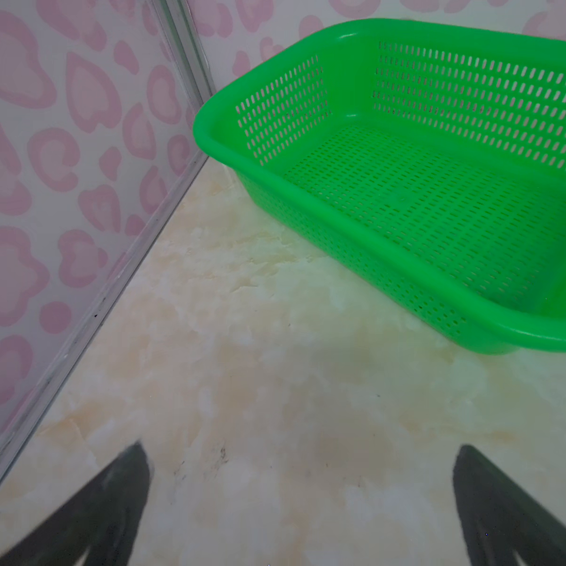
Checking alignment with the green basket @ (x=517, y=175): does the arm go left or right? right
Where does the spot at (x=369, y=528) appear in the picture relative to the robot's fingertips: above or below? below
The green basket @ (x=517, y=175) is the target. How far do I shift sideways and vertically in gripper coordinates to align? right by 225 millimetres / up by 34 millimetres
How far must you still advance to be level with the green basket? approximately 265 millimetres
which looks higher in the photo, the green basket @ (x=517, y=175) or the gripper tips the green basket @ (x=517, y=175)
